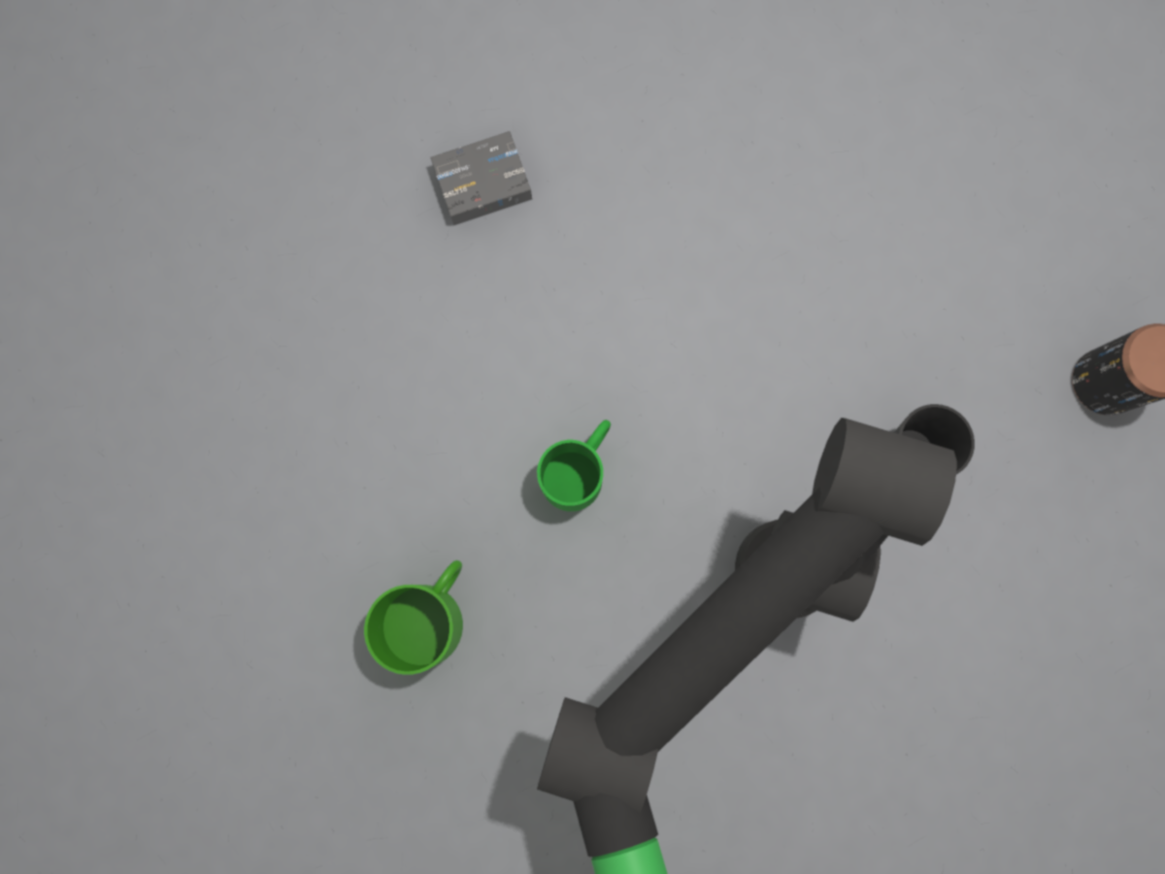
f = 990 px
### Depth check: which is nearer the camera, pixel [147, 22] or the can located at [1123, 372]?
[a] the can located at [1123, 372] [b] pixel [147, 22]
[a]

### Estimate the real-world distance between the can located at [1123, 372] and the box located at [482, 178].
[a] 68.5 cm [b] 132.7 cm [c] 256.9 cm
[a]

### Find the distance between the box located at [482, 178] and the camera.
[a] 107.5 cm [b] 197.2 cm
[a]

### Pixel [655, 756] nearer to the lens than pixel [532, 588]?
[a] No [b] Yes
[b]

